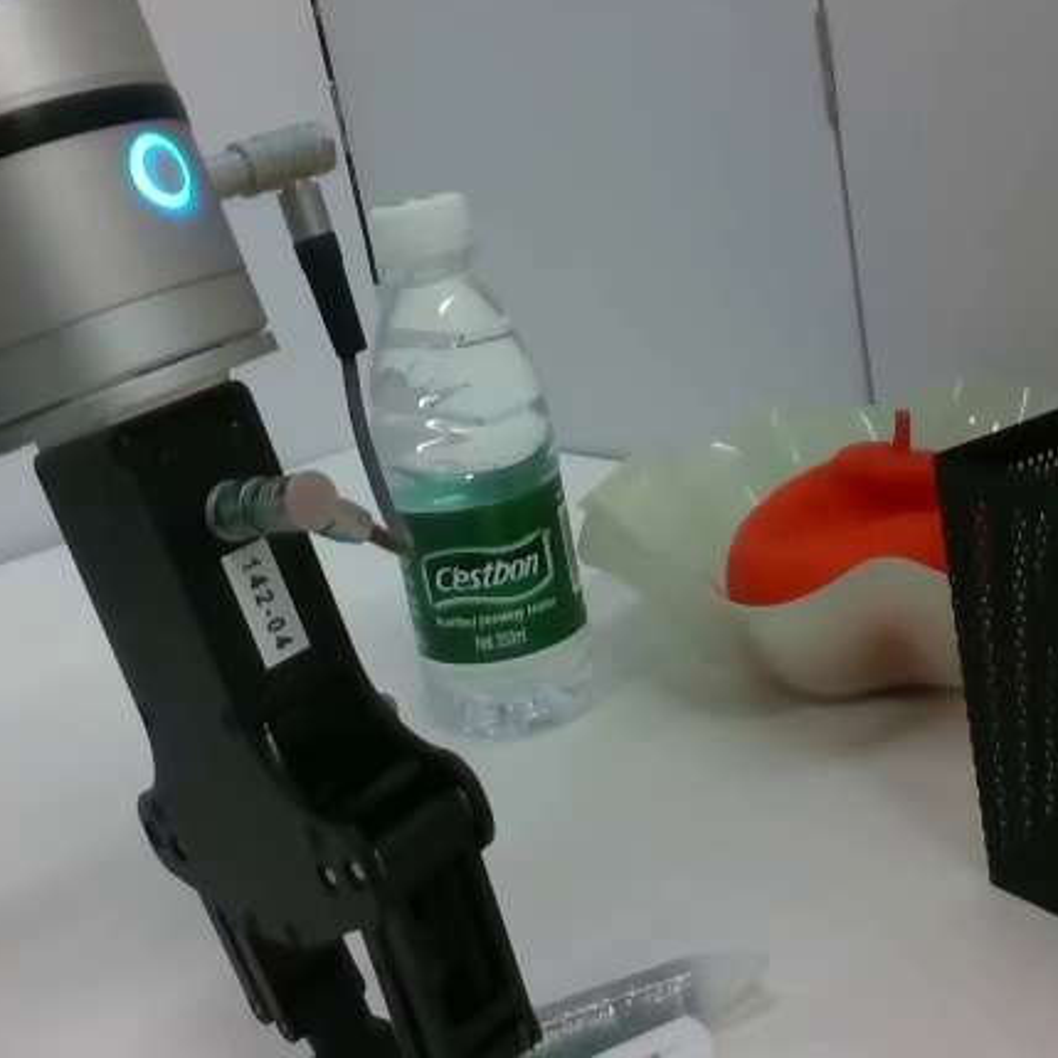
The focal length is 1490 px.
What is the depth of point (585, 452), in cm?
84.6
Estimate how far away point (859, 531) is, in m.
0.468
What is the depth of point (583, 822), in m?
0.435
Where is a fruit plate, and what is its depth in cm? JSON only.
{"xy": [874, 632], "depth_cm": 44.4}
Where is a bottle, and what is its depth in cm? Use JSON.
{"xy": [462, 430], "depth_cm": 47.5}
